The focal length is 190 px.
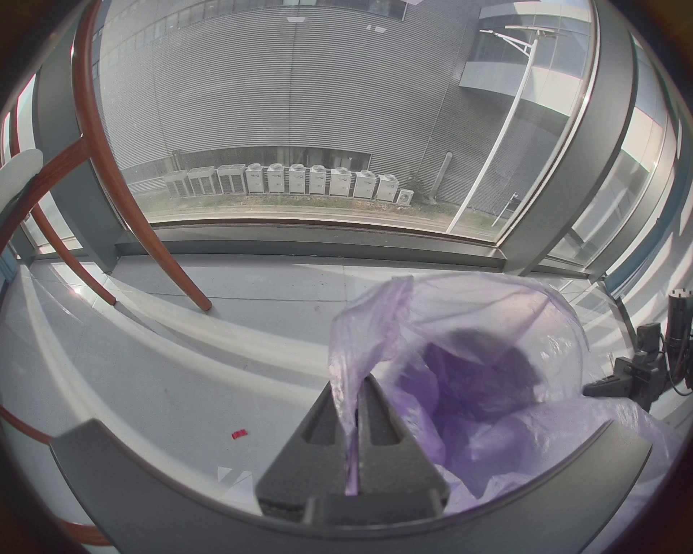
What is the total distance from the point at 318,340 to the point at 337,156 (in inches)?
15.79

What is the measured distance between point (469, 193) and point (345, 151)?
0.37m

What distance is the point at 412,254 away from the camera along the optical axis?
1.751ft

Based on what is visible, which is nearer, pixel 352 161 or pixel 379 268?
pixel 352 161

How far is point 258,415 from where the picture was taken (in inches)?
10.39

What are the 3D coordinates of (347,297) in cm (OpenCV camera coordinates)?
(0.3, 4.9, 44.8)

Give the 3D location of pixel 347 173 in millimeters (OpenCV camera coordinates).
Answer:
(2, -245, 409)

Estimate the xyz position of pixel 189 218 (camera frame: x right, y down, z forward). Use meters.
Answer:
(-0.463, -0.172, 0.440)

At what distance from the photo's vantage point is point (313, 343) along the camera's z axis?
36.5 centimetres

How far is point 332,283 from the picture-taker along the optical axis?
46.7cm

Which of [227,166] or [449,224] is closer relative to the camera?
[227,166]

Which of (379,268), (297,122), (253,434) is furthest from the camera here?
(379,268)

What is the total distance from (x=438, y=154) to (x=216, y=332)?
0.65 metres

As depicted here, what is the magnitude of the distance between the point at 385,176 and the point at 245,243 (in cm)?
39.1

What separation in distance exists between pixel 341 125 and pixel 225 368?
1.762ft

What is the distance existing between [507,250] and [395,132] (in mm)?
618

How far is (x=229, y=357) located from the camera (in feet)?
1.03

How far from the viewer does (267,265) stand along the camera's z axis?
1.534 feet

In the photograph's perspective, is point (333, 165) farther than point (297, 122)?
Yes

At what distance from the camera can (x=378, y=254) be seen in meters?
0.52

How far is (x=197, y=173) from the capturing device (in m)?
0.35

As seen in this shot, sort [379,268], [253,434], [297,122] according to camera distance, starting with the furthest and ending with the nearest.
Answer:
[379,268] > [297,122] > [253,434]

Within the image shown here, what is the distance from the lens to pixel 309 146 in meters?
0.35
